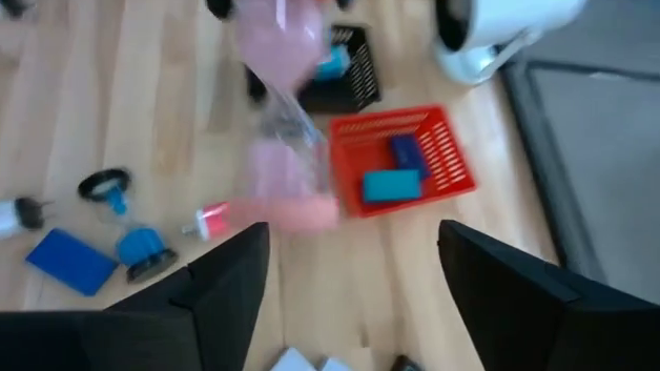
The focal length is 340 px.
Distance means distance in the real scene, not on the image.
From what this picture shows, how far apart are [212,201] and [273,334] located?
5.85 inches

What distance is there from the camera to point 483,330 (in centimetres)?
8.4

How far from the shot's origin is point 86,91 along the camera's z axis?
14.38 inches

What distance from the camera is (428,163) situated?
433mm

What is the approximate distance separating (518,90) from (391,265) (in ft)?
1.12

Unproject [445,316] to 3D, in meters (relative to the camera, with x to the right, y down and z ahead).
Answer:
(0.129, 0.147, 0.385)

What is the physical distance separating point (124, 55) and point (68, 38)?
0.06 metres

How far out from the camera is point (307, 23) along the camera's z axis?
0.418 ft

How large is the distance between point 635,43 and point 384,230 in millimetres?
2620

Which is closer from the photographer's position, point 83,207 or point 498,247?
point 498,247

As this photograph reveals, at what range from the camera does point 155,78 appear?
39.0 cm

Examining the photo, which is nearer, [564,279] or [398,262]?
[564,279]

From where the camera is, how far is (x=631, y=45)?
2.04 meters

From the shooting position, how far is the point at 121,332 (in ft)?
0.14

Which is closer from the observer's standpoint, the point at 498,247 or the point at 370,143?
the point at 498,247

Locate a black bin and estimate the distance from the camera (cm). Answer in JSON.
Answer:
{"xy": [355, 64], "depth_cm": 44.1}

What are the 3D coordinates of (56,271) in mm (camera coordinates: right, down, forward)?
(-237, 75, 294)

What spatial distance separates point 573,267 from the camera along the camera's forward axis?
0.44 meters
